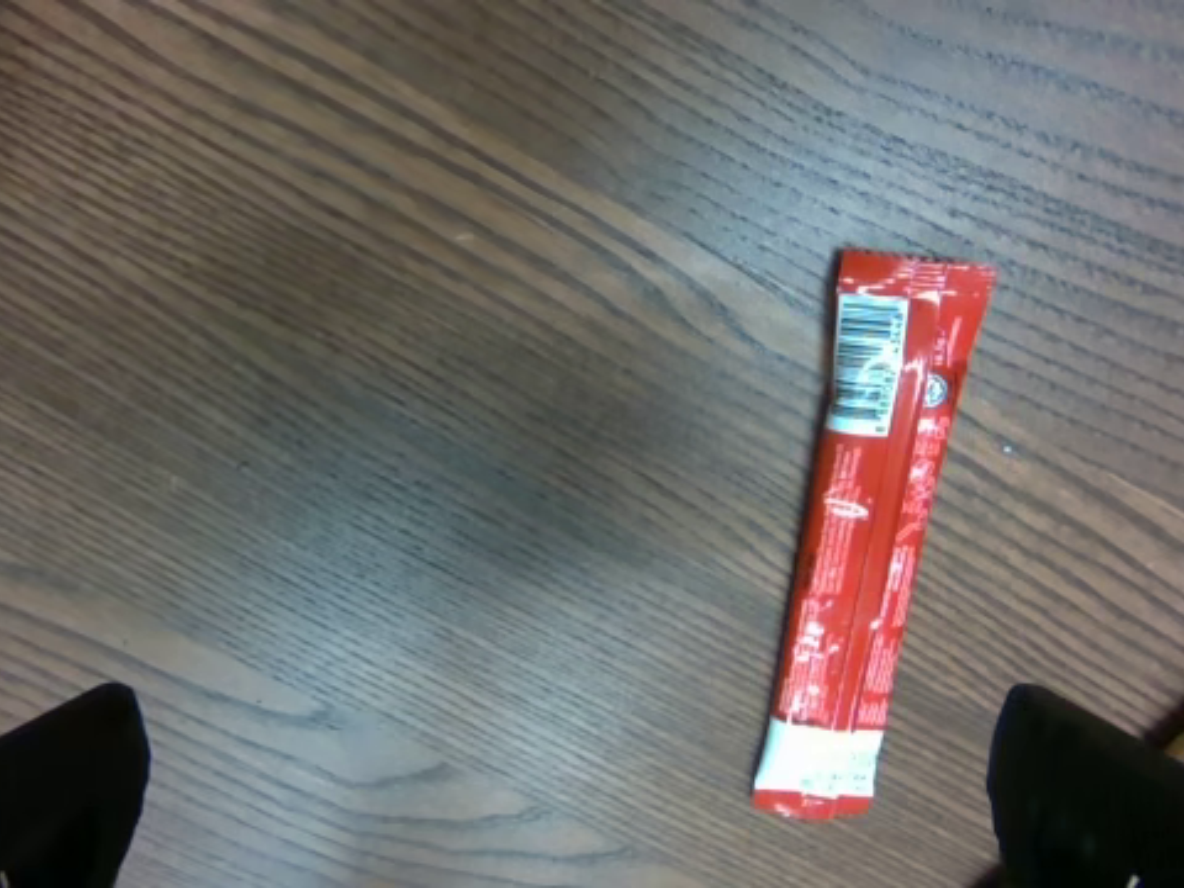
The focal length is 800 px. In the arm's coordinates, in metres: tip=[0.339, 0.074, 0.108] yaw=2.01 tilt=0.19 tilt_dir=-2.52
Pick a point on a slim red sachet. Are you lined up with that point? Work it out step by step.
Slim red sachet: at (911, 299)
Where the gripper would land: (570, 455)
Offset right in the image ≈ 0.079 m
Offset up in the image ≈ 0.042 m
Image right, in the arm's axes = (cos(yaw), sin(yaw)) = (cos(2.01), sin(2.01)) = (-0.425, 0.905)
Image up, in the arm's axes = (-sin(yaw), cos(yaw)) = (-0.905, -0.425)
Move = offset right × image right + offset up × image up = 0.079 × (-0.425, 0.905) + 0.042 × (-0.905, -0.425) = (-0.072, 0.054) m
Target = tip + move = (0.339, 0.074) + (-0.072, 0.054) = (0.267, 0.128) m
Distance to move = √((-0.072)² + 0.054²) = 0.090 m
Lined up (within 0.02 m)? 0.090 ≥ 0.02, so no
